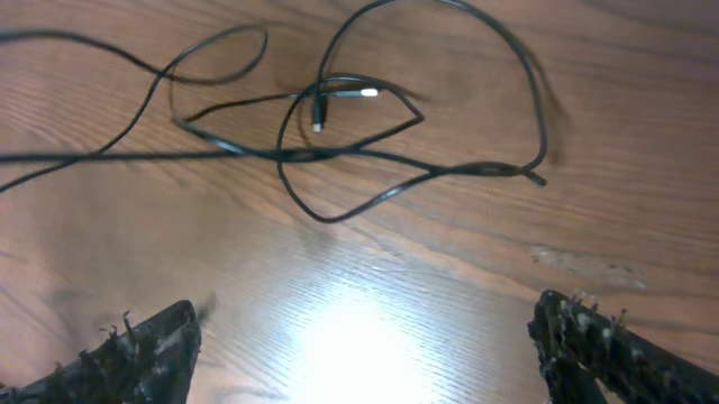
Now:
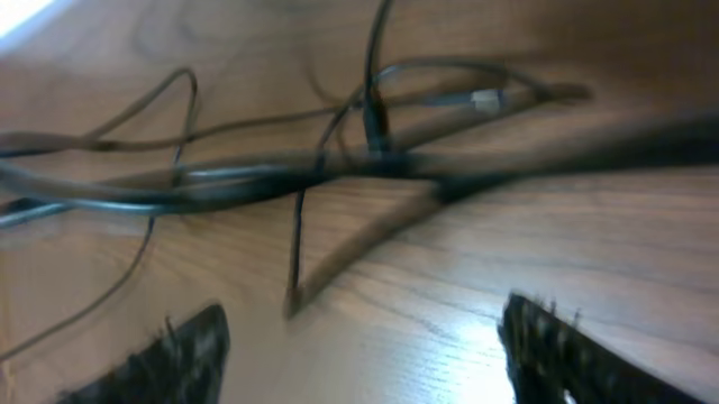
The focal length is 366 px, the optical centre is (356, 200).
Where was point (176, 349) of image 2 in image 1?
on the gripper
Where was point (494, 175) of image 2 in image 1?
[360, 143]
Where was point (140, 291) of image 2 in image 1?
[82, 172]
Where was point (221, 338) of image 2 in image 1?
on the gripper
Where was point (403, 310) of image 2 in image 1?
[291, 211]
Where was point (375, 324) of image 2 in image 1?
[272, 218]
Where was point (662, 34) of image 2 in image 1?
[447, 95]
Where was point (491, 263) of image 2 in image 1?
[346, 191]
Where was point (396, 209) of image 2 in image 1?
[302, 150]
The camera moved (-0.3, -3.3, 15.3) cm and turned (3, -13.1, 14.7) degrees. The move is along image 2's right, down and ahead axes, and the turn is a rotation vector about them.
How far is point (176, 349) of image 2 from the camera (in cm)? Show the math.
Same point in image 1: it moves with the camera, so can't triangulate
Estimated depth ≈ 7.0 cm
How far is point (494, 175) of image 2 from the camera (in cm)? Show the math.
Same point in image 1: (360, 143)
Lens distortion: small
Without the rotation = (360, 143) rotated by (-3, 13.1, -14.7) degrees = (432, 151)
Disparity in x = 432 - 494 = -62 px
Pixels from centre = 432 - 356 = 76 px
Depth = (focal length * move right - pixels from centre * move ahead) / disparity = (366 * (-0.3) - 76 * 15.3) / (-62) = (-109.8 - 1162.8) / (-62) = -1272.6 / (-62) = 20.5 cm
